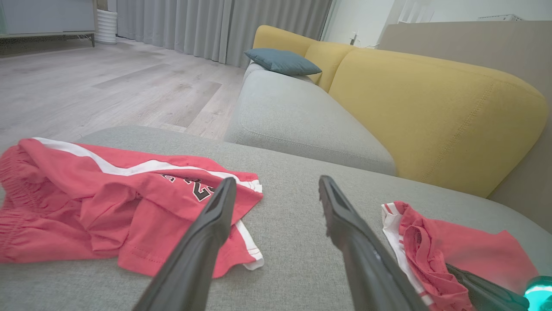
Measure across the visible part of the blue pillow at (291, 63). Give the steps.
Actual size ≈ 62.6 cm
Endpoints: (245, 54), (320, 69)
Size in pixels = √((320 - 245)² + (69 - 54)²) = 76 px
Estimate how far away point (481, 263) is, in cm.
23.4
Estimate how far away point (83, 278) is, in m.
0.16
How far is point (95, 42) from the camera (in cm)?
241.7
